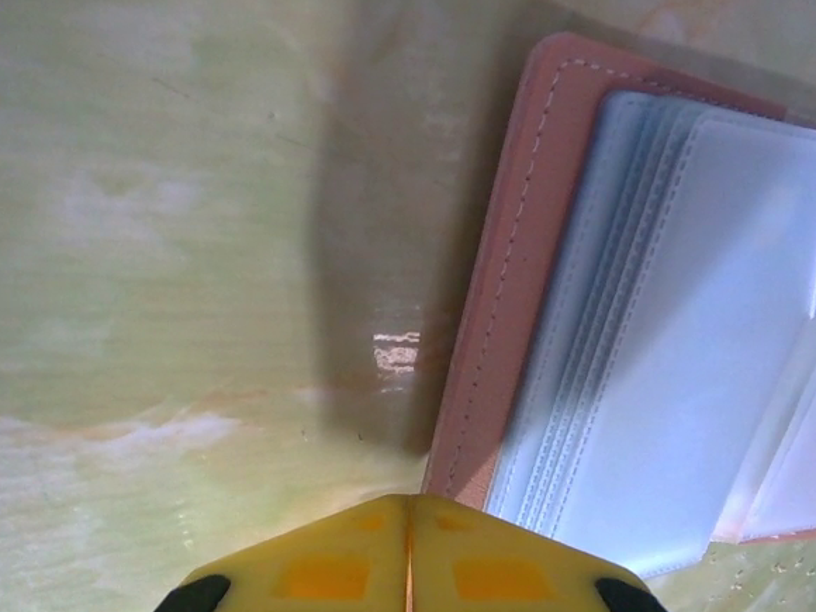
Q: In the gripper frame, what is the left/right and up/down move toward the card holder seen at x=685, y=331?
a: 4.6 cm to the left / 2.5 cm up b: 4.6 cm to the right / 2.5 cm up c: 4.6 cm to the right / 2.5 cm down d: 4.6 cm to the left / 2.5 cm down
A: b
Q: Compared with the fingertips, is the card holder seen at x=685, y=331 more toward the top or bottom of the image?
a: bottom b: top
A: b
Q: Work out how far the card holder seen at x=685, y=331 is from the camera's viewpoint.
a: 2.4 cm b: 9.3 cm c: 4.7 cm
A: b
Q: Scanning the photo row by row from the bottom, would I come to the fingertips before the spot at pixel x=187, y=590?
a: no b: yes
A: a
